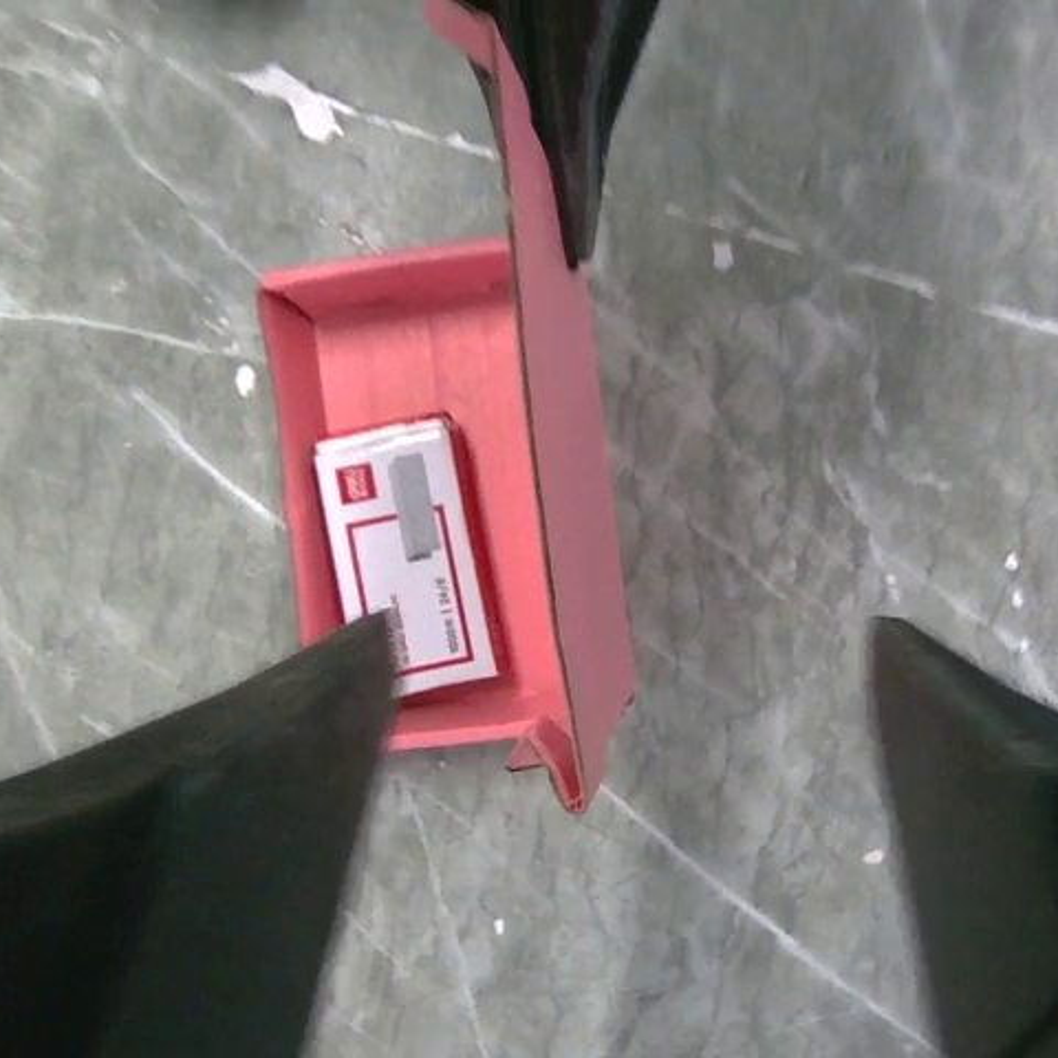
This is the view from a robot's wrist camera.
**Can I get the width of the small white-and-red carton? Tell me briefly.**
Around 1.4 inches across.

**What's the physical length of the small white-and-red carton? Answer in a sentence.**
That's around 2.8 inches.

**Please report the distance between the lens and the small white-and-red carton. Tell me briefly.**
Somewhere near 10.1 inches.

